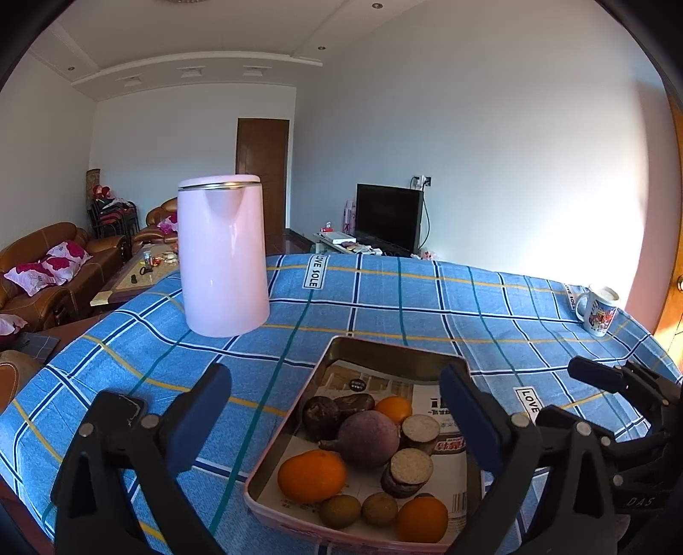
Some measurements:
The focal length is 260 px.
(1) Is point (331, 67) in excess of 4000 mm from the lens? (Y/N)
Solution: N.
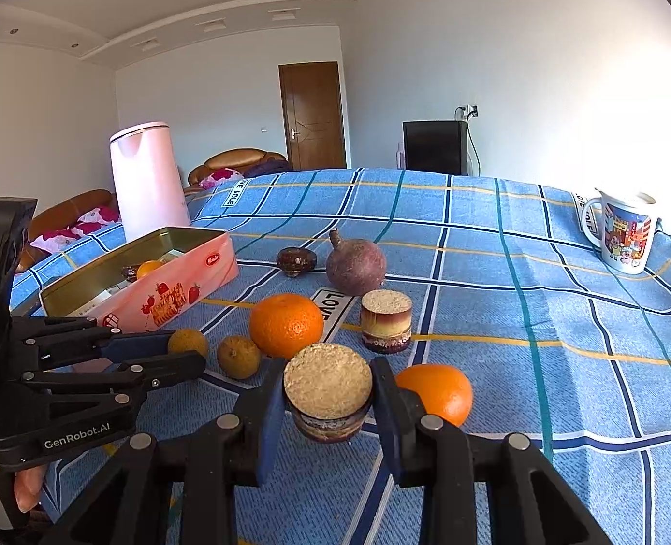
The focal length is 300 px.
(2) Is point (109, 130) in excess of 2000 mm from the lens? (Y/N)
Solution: Y.
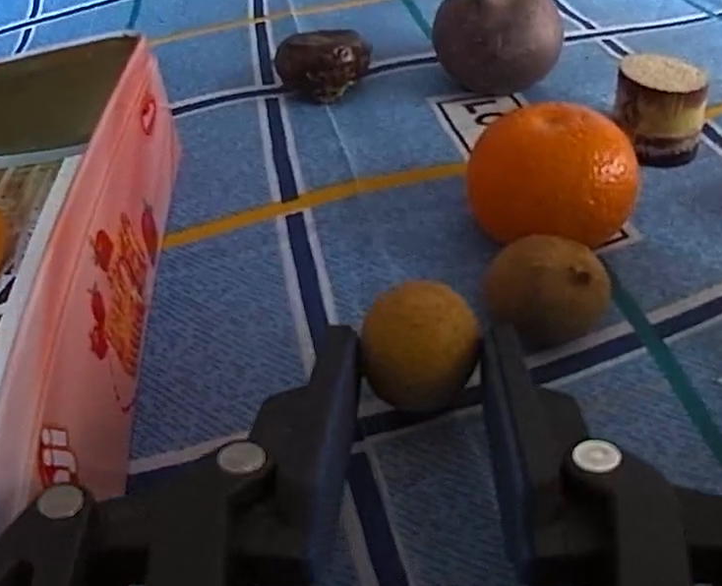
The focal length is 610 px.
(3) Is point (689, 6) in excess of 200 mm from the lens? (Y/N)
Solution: Y.
